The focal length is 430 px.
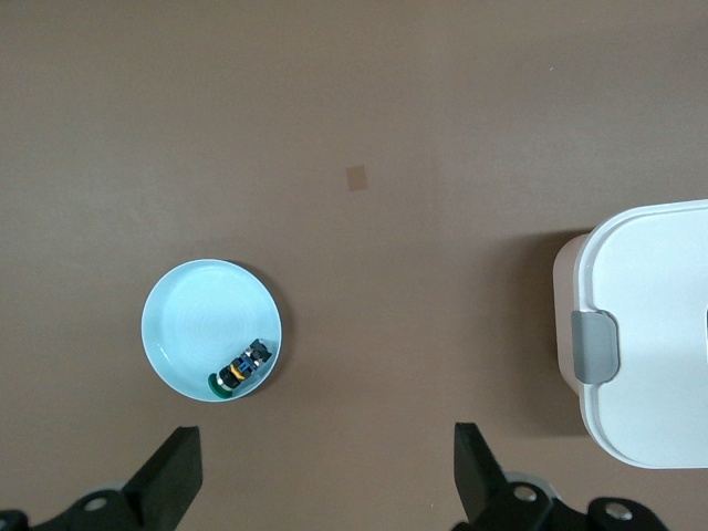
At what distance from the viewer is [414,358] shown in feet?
1.780

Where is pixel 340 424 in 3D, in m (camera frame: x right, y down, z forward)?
(-0.023, 0.201, 0.557)

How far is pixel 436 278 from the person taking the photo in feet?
1.750

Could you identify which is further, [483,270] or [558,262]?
[483,270]

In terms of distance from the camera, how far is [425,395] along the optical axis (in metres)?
0.545

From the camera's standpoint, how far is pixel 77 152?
56.3 centimetres

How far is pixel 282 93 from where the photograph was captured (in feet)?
1.751

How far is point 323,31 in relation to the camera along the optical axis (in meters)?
0.524

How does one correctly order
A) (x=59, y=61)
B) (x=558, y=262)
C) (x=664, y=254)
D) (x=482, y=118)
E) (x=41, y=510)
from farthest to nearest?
1. (x=41, y=510)
2. (x=59, y=61)
3. (x=482, y=118)
4. (x=558, y=262)
5. (x=664, y=254)

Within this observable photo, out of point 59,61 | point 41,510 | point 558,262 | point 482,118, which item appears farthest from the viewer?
point 41,510

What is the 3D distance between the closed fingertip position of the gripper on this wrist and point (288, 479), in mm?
466

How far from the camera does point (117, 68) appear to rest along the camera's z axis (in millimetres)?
551

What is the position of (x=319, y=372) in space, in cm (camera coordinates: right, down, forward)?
(-5.0, 13.2, 55.5)

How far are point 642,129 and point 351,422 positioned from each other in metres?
0.502

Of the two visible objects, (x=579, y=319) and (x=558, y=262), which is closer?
(x=579, y=319)

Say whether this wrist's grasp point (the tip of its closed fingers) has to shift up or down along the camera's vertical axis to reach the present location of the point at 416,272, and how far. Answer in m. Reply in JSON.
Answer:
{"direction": "up", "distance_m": 0.059}

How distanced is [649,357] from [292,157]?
43.6 cm

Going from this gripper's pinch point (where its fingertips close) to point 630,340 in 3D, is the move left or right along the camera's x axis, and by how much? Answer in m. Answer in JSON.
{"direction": "right", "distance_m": 0.252}

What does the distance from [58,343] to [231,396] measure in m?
0.261

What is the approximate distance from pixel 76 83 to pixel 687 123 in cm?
75.9

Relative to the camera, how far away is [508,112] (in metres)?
0.512

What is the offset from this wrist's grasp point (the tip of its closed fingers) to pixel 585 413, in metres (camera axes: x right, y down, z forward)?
(0.220, 0.069, 0.227)

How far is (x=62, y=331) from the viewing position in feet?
1.912

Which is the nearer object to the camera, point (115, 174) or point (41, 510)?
point (115, 174)

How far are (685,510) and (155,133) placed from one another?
81.6 cm

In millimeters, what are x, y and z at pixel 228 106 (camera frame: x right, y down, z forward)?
(-164, -207, 541)

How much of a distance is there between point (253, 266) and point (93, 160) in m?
0.257
